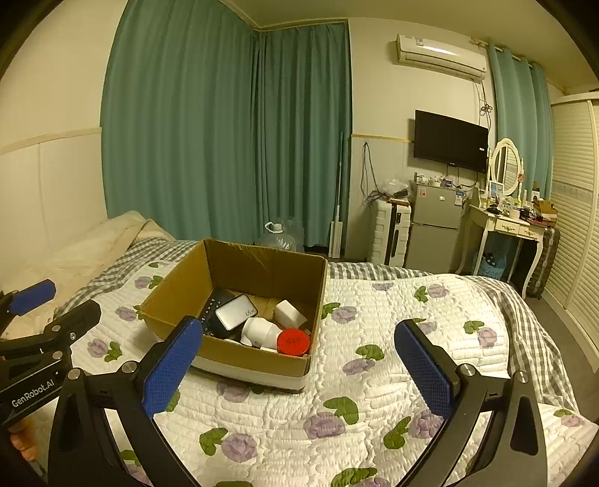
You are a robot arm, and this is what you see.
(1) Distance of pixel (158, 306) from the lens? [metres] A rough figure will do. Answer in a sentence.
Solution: From where the picture was taken, pixel (158, 306) is about 0.3 metres away.
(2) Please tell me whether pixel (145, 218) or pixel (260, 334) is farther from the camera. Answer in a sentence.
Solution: Checking pixel (145, 218) against pixel (260, 334), the farther from the camera turns out to be pixel (145, 218).
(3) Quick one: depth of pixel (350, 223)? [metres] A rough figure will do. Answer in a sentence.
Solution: The distance between the lens and pixel (350, 223) is 2.2 metres.
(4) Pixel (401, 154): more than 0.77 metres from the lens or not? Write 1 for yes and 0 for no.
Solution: 1
